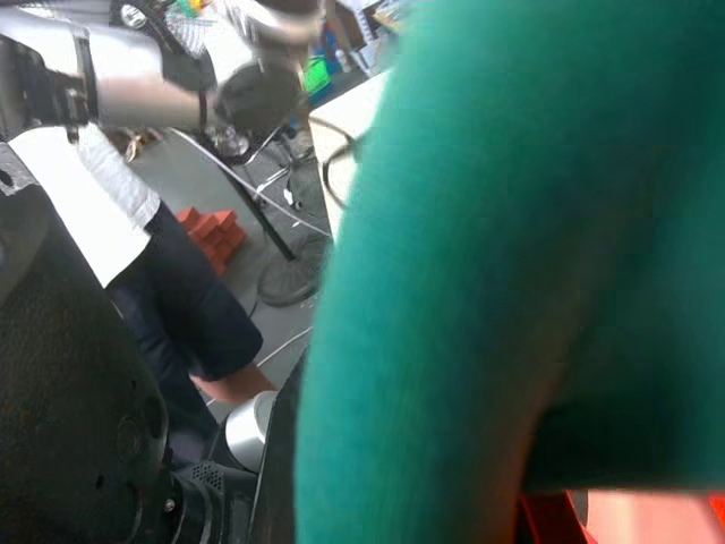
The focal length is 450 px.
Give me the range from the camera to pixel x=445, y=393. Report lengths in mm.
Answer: 65 mm
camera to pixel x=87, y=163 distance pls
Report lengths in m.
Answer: 0.774 m
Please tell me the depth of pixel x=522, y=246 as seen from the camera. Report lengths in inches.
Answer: 2.6 in
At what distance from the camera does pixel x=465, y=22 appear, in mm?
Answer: 64 mm
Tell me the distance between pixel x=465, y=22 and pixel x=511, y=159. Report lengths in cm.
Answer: 2.1 cm
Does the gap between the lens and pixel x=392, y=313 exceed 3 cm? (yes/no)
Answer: yes
